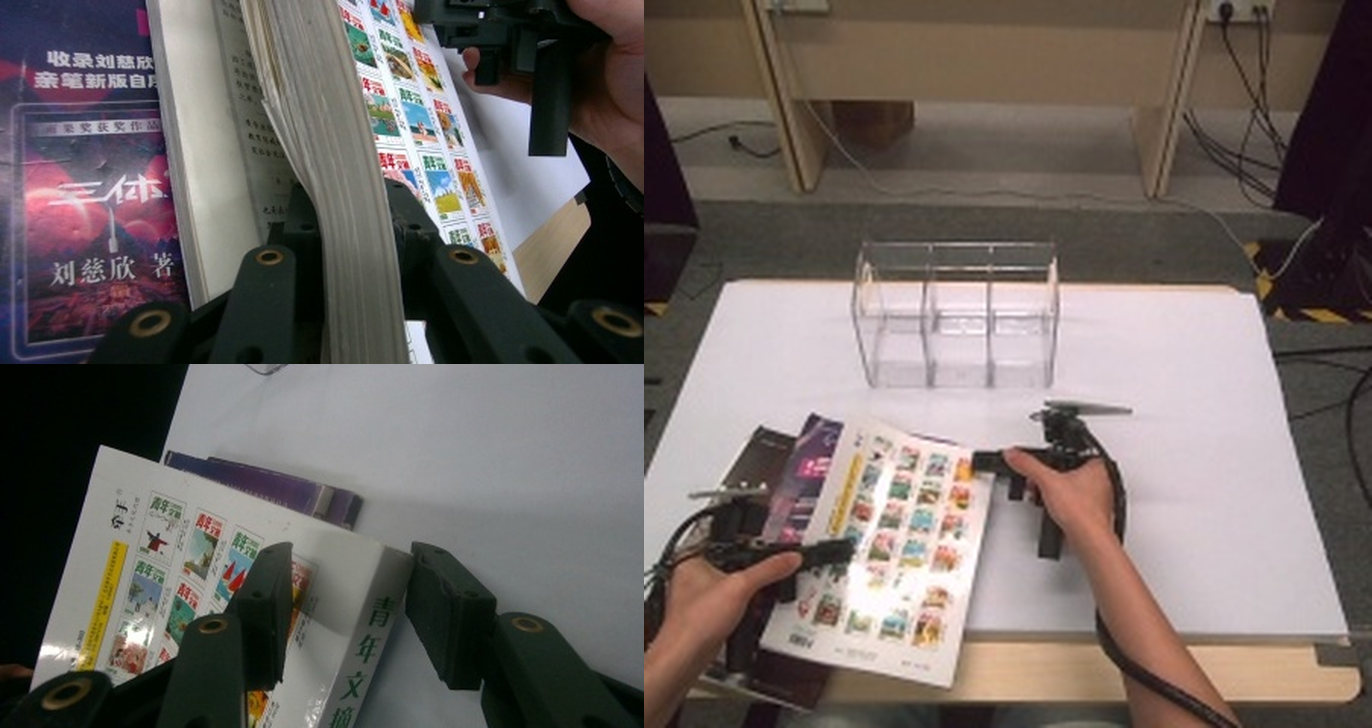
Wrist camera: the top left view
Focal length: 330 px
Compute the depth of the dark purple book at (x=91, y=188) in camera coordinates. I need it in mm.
~81 mm
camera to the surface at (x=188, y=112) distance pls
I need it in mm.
~91 mm
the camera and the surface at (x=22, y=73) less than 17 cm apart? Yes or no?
yes
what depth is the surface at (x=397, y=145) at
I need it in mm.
~176 mm
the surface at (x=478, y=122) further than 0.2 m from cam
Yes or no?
yes
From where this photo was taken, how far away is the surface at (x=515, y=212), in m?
~0.268 m
